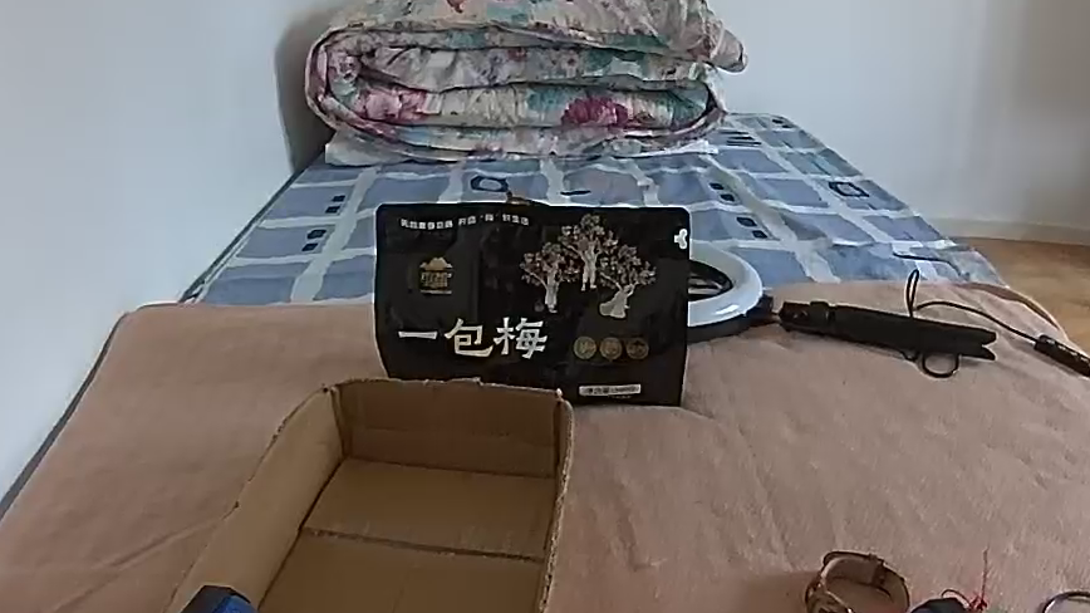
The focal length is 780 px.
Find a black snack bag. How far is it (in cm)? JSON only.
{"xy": [556, 297], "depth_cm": 57.6}
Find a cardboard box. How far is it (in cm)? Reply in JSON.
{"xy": [389, 535], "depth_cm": 45.4}
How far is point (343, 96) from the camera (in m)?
1.18
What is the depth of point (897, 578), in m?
0.41
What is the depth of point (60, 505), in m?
0.46
